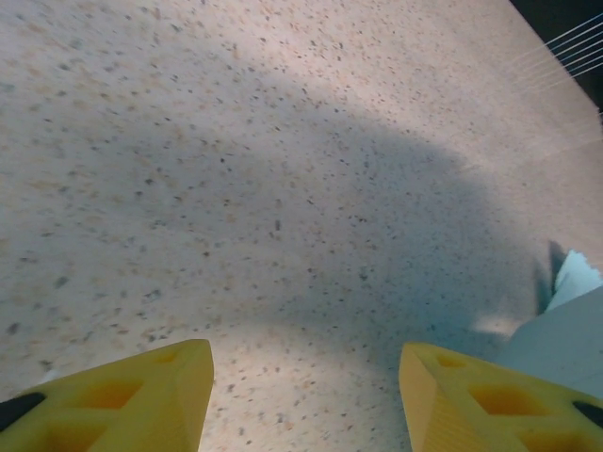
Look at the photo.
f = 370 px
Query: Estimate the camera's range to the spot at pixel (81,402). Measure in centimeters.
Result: ~6.4 centimetres
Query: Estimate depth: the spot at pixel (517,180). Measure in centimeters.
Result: ~38.9 centimetres
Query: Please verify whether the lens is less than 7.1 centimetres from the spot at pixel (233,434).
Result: no
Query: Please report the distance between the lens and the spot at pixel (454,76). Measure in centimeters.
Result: ~34.5 centimetres
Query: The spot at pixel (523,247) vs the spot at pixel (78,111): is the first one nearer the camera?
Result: no
